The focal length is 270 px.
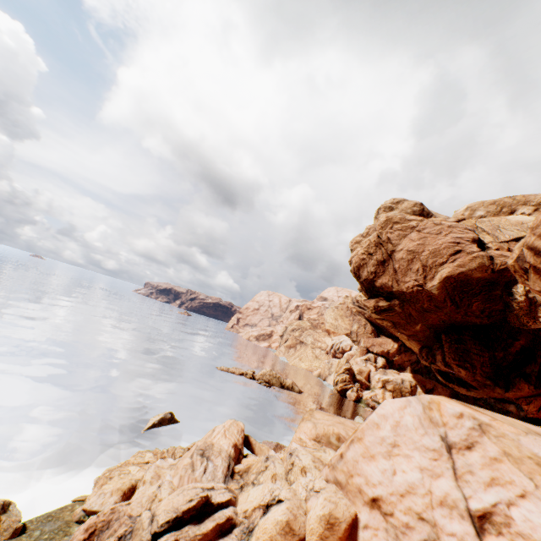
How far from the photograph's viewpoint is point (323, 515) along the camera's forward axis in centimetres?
851

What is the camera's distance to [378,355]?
235 feet

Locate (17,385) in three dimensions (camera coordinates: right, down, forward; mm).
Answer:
(-22024, 9964, 23531)

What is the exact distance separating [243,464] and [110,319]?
2625 inches

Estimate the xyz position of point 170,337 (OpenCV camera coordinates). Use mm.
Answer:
(-25436, 17065, 68688)

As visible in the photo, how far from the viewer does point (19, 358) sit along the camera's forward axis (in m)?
28.9

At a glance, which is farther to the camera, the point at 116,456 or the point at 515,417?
the point at 515,417

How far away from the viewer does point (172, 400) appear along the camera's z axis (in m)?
30.7

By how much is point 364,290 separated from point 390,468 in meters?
38.1

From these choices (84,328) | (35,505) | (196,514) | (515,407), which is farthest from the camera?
(515,407)

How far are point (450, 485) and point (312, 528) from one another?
4.45m

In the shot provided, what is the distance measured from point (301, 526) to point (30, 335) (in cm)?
4470

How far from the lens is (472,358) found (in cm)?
3506

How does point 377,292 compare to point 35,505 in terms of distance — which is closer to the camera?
point 35,505

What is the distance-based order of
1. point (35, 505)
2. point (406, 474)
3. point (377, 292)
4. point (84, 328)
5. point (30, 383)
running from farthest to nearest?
point (84, 328) > point (377, 292) > point (30, 383) > point (35, 505) > point (406, 474)

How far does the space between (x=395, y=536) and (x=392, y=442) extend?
2.43 meters

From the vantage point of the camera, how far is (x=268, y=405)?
39406 mm

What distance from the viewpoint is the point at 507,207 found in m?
39.8

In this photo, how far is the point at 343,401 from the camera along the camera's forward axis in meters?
57.9

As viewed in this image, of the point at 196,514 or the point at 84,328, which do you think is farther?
the point at 84,328

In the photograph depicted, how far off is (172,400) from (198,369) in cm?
1635

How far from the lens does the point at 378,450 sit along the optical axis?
30.2ft

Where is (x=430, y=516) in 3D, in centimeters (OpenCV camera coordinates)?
(470, 723, 794)
